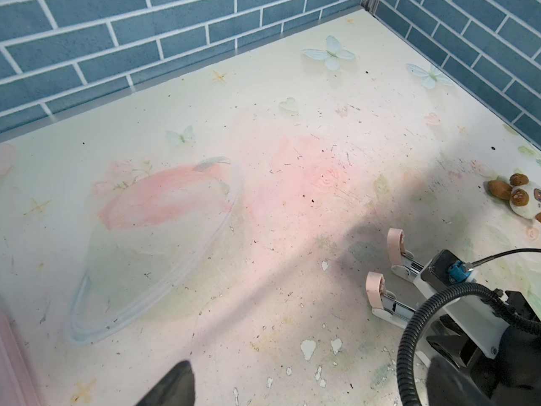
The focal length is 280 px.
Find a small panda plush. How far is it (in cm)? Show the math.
Location: (529, 198)
Edges: (515, 212), (531, 182)
Span in pixels = √((531 - 515)² + (212 - 182)²) = 34 px
True span ≈ 5.6 cm
Depth = focal length × true span / span in pixels = 280 × 5.6 / 34 = 46.1 cm
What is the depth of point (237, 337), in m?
0.33
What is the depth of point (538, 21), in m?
0.56
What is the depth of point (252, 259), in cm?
37.8
